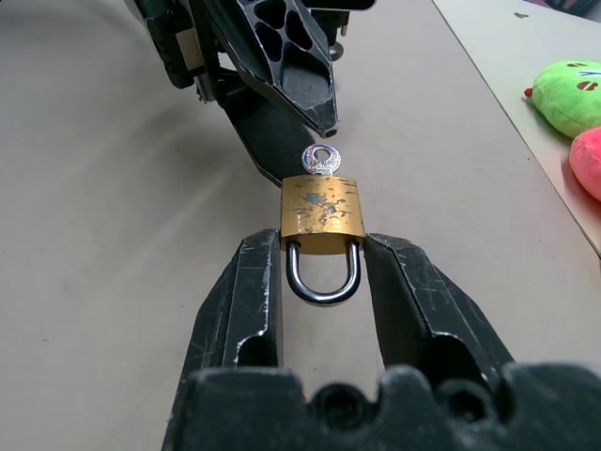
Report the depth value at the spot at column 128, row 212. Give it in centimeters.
I'd estimate 17.4 cm.
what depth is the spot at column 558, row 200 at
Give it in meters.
About 0.283 m from the camera.
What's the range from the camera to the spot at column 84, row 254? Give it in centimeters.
15.7 cm or so.
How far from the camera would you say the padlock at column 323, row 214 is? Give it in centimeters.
The padlock at column 323, row 214 sits about 10.4 cm away.
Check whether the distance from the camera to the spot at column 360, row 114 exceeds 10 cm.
yes
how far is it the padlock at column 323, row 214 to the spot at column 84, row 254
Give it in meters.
My estimate is 0.112 m.
